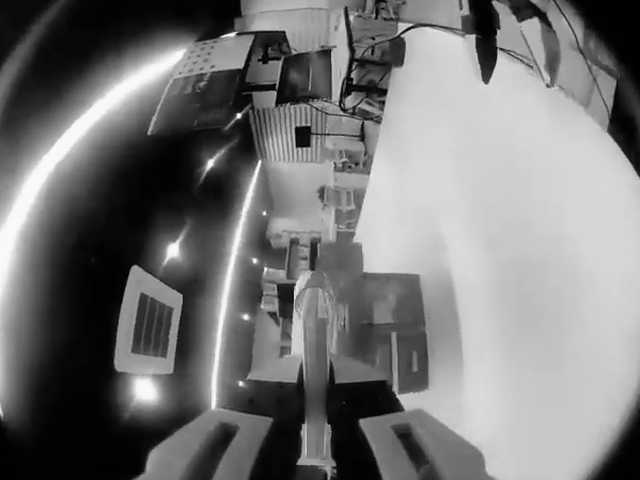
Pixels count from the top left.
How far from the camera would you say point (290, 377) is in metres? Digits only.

0.081

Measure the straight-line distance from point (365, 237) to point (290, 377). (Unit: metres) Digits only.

0.917

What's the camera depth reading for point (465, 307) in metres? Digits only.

0.257

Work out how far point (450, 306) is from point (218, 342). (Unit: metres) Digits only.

3.660

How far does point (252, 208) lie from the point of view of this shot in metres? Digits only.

5.433

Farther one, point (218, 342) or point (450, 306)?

point (218, 342)

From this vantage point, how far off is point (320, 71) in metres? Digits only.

0.711

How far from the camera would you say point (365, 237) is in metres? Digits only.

0.970

